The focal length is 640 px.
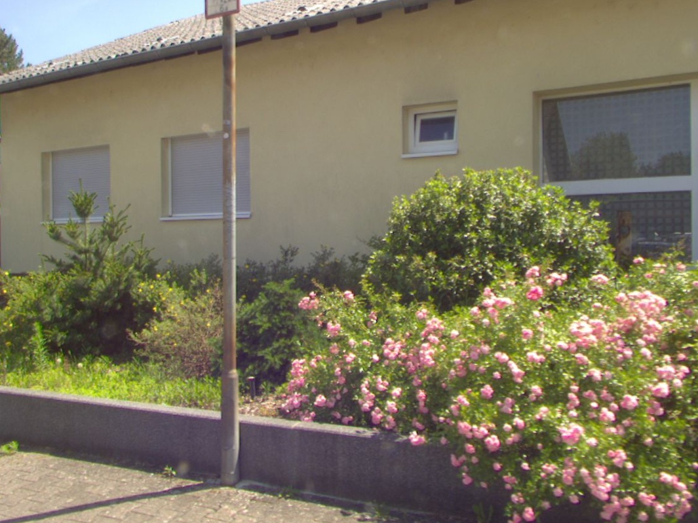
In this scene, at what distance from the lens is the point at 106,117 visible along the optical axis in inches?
399

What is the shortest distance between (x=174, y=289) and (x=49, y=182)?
18.5ft

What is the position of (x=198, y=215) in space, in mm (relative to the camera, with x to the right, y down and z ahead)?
(-2277, -679, 9547)

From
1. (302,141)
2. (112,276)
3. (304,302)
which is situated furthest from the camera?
(302,141)

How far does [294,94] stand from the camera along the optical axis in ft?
28.1

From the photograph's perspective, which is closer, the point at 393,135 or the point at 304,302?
the point at 304,302

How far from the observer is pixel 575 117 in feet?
24.8

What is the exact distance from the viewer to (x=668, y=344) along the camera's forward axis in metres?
3.48

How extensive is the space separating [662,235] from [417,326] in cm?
408

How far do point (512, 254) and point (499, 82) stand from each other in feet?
11.4

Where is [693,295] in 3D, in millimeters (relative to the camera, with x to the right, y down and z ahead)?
(1781, 166, 3585)

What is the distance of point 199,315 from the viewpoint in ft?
18.7

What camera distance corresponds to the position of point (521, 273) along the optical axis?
179 inches

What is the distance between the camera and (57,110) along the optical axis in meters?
10.6

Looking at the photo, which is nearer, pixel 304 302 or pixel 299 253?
pixel 304 302

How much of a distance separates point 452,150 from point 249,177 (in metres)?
2.96

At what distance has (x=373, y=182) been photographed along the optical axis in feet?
26.8

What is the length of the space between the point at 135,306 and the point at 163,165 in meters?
3.28

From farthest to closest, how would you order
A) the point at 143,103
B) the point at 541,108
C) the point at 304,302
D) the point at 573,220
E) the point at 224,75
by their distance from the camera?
the point at 143,103, the point at 541,108, the point at 304,302, the point at 573,220, the point at 224,75

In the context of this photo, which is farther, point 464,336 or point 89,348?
point 89,348

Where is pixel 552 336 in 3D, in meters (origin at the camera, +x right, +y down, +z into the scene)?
(1.07, 0.38, 3.58)

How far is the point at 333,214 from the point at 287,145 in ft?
3.72

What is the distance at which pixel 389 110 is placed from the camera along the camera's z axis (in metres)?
7.99
